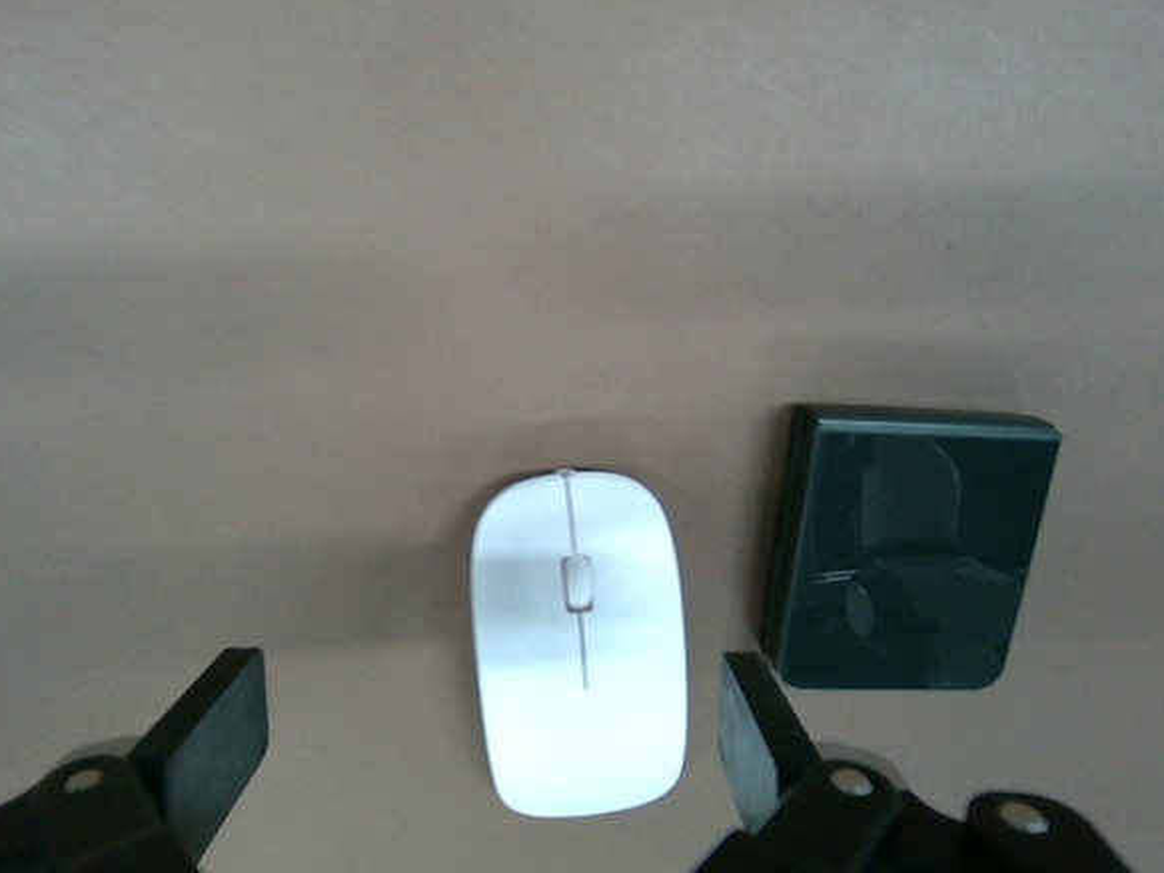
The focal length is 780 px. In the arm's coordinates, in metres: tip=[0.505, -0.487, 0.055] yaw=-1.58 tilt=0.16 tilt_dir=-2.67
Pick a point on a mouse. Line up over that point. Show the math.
Mouse: at (578, 582)
Where the gripper would land: (490, 599)
Error right in the image ≈ 0.023 m
Error up in the image ≈ 0.005 m
Image right, in the arm's axes = (cos(yaw), sin(yaw)) = (cos(-1.58), sin(-1.58)) = (-0.009, -1.000)
Image up, in the arm's axes = (-sin(yaw), cos(yaw)) = (1.000, -0.009)
Move = error right × image right + error up × image up = 0.023 × (-0.009, -1.000) + 0.005 × (1.000, -0.009) = (0.005, -0.023) m
Goal = tip + move = (0.505, -0.487) + (0.005, -0.023) = (0.510, -0.510) m
Distance to move = √(0.005² + (-0.023)²) = 0.024 m
Lined up to begin with (within 0.02 m)? 0.024 ≥ 0.02, so no
